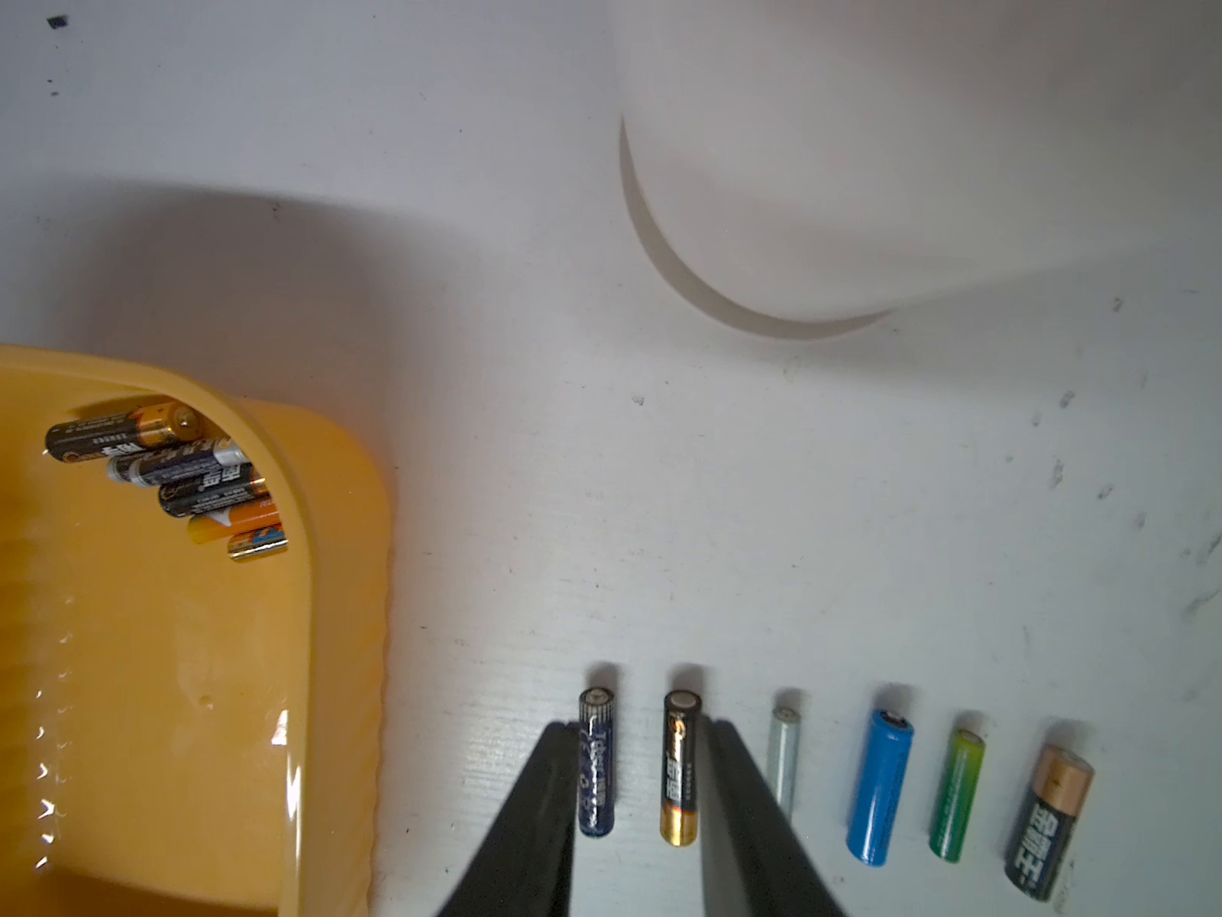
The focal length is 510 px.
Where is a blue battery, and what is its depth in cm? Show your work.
Location: (887, 750)
Edge pixels: (864, 862), (894, 713)
Size in the image = √((894 - 864)² + (862 - 713)²) = 152 px
Real size ≈ 5.2 cm
Depth = focal length × real size / size in the image = 510 × 5.2 / 152 = 17.4 cm
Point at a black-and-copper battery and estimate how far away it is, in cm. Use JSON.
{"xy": [1051, 810], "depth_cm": 18.2}
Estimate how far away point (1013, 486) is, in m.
0.18
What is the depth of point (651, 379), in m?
0.19
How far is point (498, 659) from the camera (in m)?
0.20
